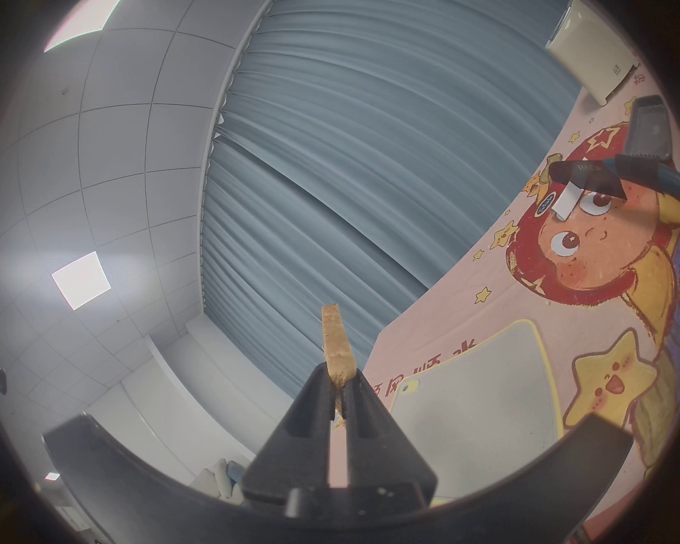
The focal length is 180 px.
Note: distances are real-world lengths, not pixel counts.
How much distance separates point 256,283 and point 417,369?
1.827 m

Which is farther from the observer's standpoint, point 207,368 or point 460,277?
point 207,368

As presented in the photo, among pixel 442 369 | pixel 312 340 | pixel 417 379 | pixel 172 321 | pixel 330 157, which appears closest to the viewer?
pixel 442 369

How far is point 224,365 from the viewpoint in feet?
8.954

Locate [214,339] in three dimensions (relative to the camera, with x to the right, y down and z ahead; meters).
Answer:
(-2.341, 1.271, 2.922)

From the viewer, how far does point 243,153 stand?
1.259 m

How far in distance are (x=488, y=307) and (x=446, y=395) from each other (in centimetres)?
15.4

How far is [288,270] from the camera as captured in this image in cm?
150.7

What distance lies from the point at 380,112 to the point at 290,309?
1687 mm

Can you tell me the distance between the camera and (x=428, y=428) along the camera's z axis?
17.5cm

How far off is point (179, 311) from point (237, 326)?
1.186 metres

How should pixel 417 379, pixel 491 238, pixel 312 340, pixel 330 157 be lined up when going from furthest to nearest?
pixel 312 340
pixel 330 157
pixel 491 238
pixel 417 379

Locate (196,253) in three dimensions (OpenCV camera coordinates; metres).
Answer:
(-2.033, -0.265, 2.205)

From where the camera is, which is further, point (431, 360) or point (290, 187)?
point (290, 187)

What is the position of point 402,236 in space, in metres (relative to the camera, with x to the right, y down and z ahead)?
(0.362, -0.205, 1.016)

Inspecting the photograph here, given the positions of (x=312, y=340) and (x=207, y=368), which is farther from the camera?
(x=207, y=368)

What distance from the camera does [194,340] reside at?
9.516 ft

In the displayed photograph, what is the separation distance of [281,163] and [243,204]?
58.6 cm

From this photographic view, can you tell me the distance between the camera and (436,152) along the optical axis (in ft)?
2.460

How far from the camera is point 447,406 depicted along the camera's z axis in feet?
0.590

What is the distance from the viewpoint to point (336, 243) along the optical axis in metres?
1.197

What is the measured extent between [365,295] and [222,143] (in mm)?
1852

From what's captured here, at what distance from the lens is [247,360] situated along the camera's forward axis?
2952mm
